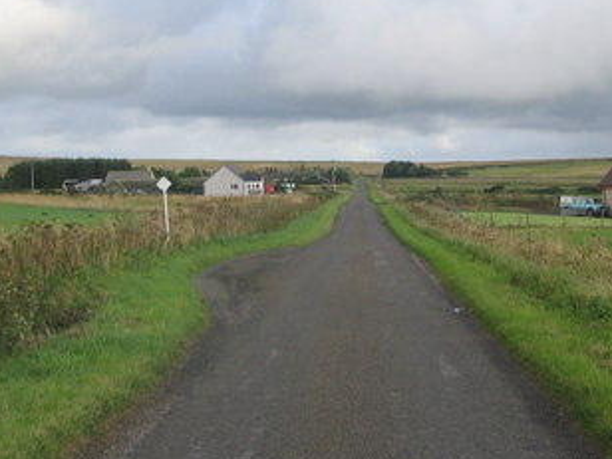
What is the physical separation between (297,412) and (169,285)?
10.5m

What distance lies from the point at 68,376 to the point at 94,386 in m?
0.58

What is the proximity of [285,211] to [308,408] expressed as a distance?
152 ft

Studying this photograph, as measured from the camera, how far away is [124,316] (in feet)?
45.1

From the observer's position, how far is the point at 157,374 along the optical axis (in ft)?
34.3

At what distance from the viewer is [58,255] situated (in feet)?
58.5

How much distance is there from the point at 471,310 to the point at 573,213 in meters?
54.9

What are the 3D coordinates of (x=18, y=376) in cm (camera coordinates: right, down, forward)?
(-298, 153, 968)

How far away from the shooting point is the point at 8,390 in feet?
29.2

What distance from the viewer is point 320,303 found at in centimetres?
1653

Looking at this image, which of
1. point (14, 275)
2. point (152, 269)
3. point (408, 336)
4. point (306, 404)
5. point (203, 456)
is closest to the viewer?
point (203, 456)

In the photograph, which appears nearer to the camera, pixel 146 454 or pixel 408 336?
pixel 146 454

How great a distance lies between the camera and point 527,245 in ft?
73.2

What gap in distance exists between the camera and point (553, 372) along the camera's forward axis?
9.18 m

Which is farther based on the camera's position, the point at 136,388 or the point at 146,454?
the point at 136,388

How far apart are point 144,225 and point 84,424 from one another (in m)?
19.7

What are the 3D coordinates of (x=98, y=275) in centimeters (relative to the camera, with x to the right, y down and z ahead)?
(-423, 91, 1860)

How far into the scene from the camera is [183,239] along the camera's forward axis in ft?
93.0

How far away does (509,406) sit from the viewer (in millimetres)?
8176

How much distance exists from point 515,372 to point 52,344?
5824 millimetres

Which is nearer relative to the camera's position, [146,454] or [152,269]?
[146,454]

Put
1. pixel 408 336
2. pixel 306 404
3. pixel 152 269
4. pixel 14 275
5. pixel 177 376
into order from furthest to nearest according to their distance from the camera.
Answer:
1. pixel 152 269
2. pixel 14 275
3. pixel 408 336
4. pixel 177 376
5. pixel 306 404

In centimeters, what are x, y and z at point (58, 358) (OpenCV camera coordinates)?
(-278, 146, 1042)
